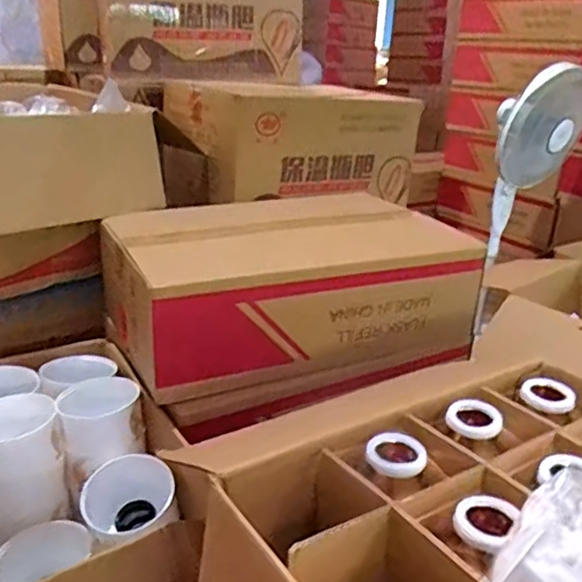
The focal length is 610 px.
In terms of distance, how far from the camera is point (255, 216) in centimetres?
135.9

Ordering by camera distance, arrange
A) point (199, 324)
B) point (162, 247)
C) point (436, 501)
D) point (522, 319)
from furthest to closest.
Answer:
point (522, 319) → point (162, 247) → point (199, 324) → point (436, 501)

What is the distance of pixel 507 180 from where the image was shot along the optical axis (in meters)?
2.241

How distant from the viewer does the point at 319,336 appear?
1120mm

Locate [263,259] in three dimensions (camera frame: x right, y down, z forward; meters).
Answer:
(-0.056, -0.065, 1.257)

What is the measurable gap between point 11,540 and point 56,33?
1684 mm

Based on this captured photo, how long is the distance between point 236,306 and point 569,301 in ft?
4.427

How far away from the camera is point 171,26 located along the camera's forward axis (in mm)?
1673

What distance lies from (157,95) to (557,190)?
166.9 cm

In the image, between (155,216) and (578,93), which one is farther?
(578,93)

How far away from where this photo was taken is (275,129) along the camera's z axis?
1432 millimetres

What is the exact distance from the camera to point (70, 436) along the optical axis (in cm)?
102.6

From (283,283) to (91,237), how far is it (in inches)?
18.03

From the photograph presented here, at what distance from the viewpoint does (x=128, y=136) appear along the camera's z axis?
1.253m

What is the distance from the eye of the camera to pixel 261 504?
623 mm

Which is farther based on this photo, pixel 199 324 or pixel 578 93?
pixel 578 93

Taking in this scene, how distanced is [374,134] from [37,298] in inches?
35.90

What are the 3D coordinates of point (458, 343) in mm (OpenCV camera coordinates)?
(358, 112, 1309)

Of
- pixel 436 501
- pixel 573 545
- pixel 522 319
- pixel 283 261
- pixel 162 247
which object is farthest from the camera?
pixel 522 319

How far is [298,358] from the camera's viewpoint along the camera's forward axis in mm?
1092

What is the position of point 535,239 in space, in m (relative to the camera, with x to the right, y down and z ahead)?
(1.065, -0.224, 2.669)

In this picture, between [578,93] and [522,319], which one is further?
[578,93]

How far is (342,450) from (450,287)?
2.073 feet
